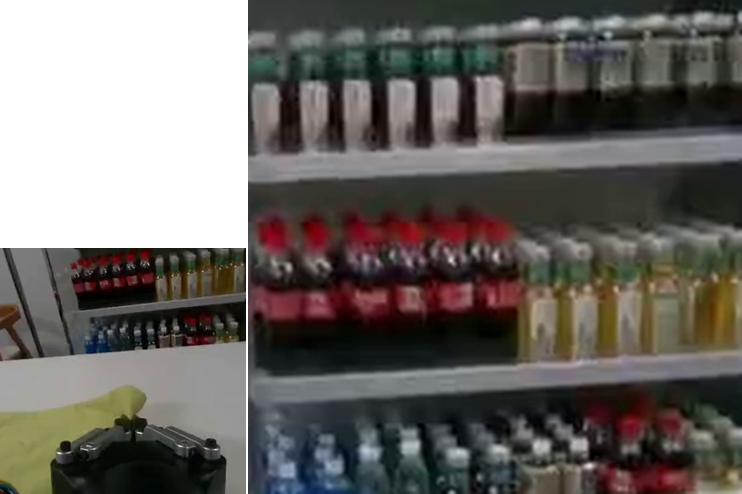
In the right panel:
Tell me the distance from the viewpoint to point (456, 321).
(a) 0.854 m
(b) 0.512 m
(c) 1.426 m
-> c
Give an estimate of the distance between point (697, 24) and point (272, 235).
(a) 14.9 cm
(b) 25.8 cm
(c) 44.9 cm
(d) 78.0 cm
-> d
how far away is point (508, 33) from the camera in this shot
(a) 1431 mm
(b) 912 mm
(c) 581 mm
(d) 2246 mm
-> a
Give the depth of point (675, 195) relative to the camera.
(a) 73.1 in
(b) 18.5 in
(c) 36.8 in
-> a
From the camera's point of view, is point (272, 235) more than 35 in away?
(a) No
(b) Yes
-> b
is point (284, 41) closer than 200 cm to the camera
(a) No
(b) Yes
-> b
